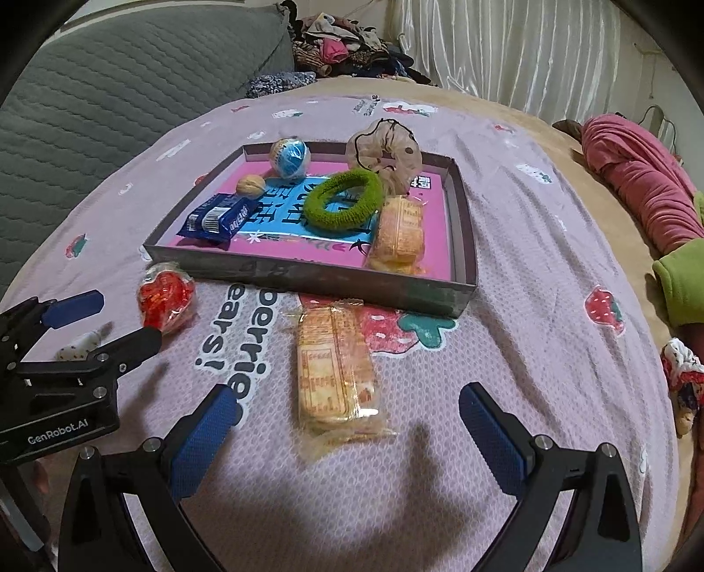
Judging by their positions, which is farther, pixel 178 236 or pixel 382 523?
pixel 178 236

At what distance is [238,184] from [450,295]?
0.255m

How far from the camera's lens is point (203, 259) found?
0.669ft

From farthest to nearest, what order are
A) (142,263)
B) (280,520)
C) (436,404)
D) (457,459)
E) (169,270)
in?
(142,263), (169,270), (436,404), (457,459), (280,520)

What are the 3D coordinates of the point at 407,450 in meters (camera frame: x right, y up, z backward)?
(0.032, -0.078, -0.131)

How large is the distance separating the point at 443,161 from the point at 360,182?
0.139 meters

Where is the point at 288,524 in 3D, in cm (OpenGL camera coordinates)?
(-3.1, -11.1, -10.3)

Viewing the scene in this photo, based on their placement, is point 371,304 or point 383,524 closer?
point 383,524

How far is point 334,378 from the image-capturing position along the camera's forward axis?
13.2 cm

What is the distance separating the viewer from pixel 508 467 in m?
0.064

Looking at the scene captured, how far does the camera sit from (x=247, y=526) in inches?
3.92

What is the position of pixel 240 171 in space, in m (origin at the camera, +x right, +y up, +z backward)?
(-0.156, 0.195, -0.332)

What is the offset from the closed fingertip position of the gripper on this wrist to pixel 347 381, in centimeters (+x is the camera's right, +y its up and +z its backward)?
(-0.2, 0.0, -0.2)

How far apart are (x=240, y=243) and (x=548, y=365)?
0.943 ft

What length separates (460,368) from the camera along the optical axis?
166 millimetres

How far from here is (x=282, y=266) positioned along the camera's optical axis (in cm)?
19.3

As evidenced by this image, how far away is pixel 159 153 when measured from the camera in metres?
0.421

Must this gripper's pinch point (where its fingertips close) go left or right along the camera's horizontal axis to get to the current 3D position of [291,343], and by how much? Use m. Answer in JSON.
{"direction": "left", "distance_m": 0.041}

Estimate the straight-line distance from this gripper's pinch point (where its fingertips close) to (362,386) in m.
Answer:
0.006

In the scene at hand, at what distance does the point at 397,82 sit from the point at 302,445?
1.536 meters

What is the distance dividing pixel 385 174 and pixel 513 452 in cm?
27.4

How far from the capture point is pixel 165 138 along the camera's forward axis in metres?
0.475

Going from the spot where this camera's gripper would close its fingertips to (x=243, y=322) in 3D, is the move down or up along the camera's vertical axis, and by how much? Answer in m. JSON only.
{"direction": "up", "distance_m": 0.025}

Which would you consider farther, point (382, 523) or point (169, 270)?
point (169, 270)

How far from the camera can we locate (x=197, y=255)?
20.1cm

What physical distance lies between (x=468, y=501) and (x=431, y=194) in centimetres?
29.8

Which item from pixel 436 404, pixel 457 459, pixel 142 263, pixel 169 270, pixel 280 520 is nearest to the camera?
pixel 280 520
